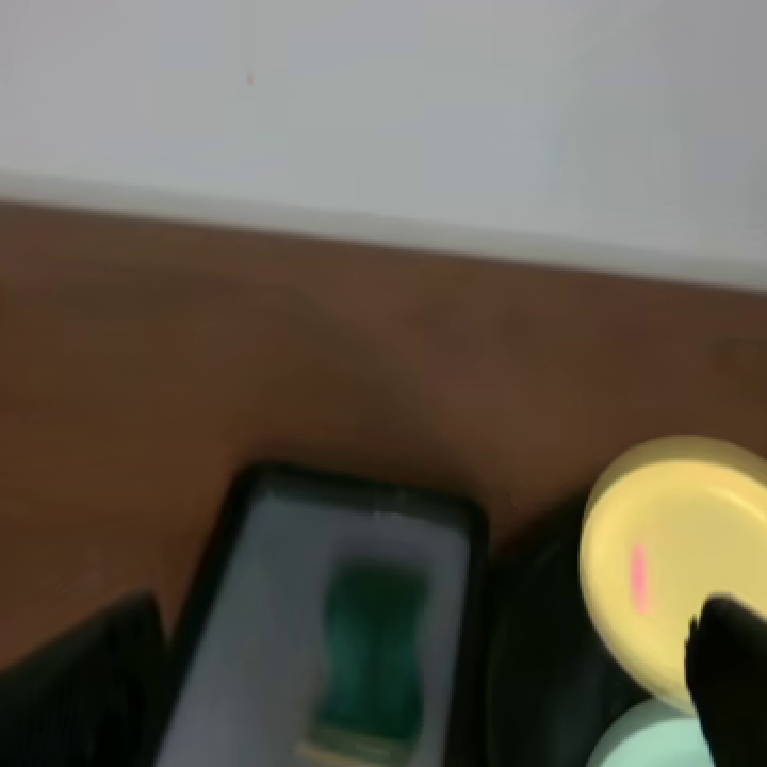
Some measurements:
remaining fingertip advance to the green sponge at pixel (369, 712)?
22.8cm.
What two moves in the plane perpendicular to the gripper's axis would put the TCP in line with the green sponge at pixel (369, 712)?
Left: 3.8cm; down: 30.5cm.
